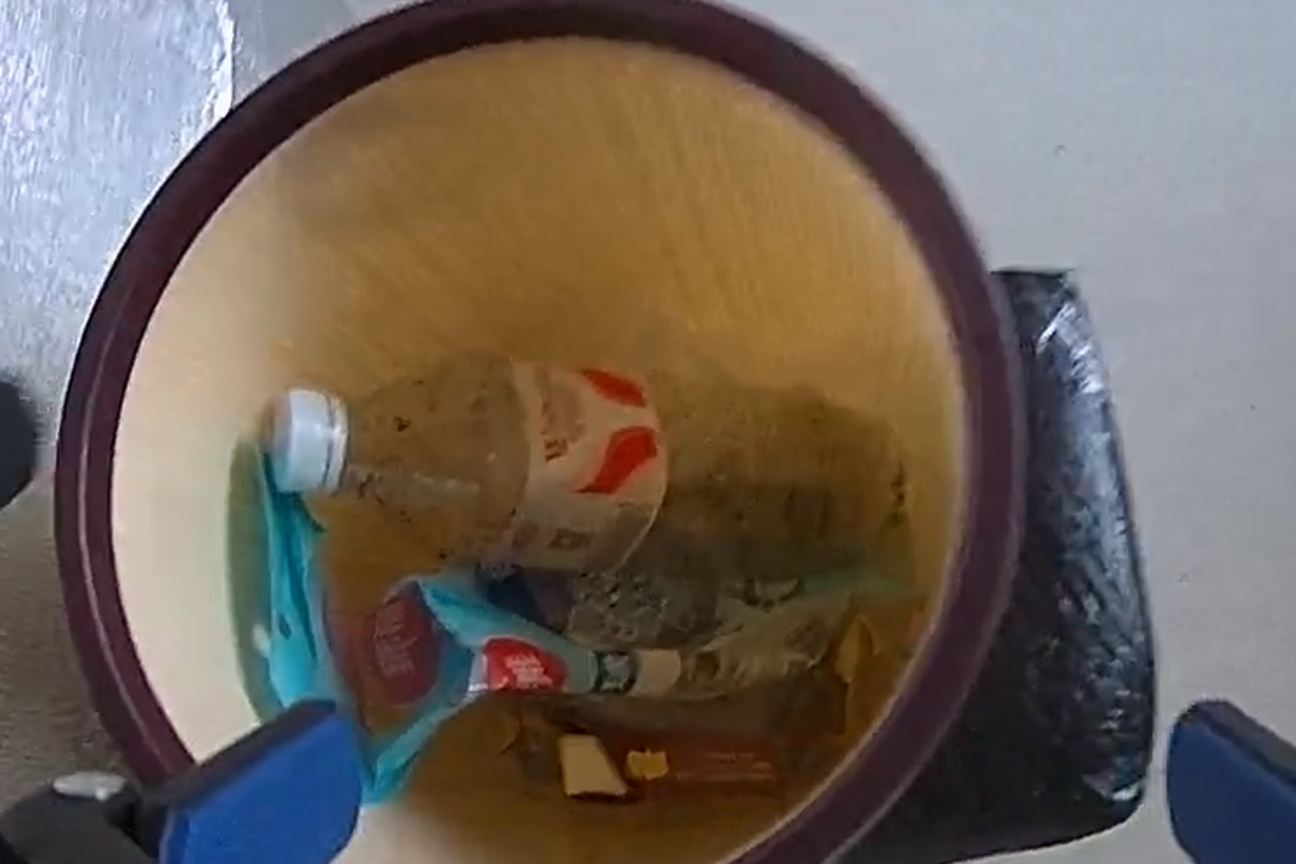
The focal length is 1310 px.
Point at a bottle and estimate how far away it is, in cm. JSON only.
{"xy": [441, 438], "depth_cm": 40.3}
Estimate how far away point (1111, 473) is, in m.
0.568
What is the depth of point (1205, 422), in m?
0.813
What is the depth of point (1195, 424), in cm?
81.3
